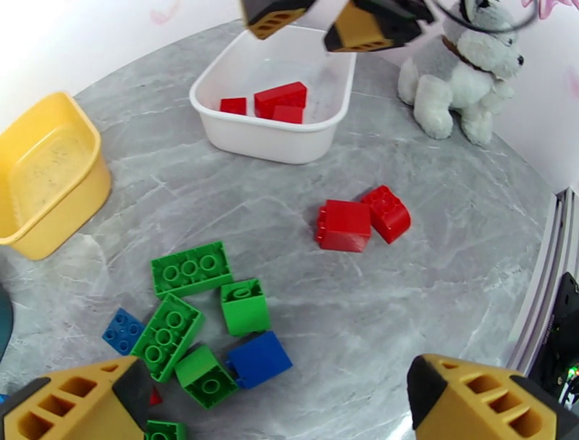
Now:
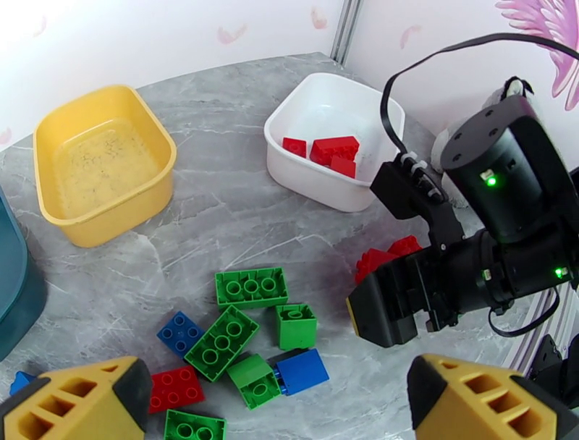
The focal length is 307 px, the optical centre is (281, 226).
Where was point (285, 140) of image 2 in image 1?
[223, 101]
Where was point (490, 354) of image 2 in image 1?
[501, 306]
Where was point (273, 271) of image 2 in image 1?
[214, 247]
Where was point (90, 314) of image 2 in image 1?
[49, 325]
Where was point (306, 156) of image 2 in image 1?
[247, 113]
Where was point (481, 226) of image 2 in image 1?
[470, 157]
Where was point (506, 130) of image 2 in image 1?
moved
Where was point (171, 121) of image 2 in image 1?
[112, 112]
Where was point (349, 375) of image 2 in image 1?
[322, 356]
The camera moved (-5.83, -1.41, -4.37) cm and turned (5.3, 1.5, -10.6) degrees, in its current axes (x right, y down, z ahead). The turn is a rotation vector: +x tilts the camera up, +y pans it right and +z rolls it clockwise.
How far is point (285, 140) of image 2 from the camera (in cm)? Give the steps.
Same point in image 1: (223, 101)
Lens distortion: too large to triangulate
Depth ≈ 38.6 cm
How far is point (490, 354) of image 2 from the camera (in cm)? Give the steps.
Same point in image 1: (501, 306)
Lens distortion: too large to triangulate
Depth ≈ 27.3 cm
